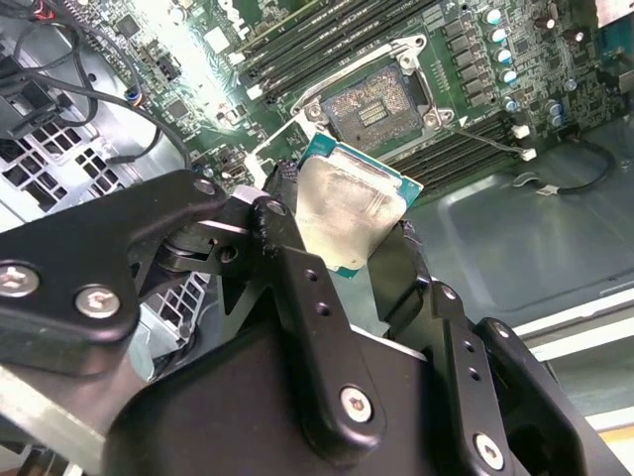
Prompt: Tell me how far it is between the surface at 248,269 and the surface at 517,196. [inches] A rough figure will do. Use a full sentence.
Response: The distance separating the surface at 248,269 and the surface at 517,196 is roughly 10 inches.

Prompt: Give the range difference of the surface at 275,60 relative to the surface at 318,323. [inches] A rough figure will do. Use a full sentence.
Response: The additional distance from the camera to the surface at 275,60, beyond the surface at 318,323, is 7 inches.

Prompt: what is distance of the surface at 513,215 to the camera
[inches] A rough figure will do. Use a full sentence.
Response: In this image, the depth of the surface at 513,215 is roughly 11 inches.

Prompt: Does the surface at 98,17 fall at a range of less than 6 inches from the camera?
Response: no

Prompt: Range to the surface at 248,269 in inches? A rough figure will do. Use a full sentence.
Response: Looking through the camera, the surface at 248,269 is about 4 inches away.

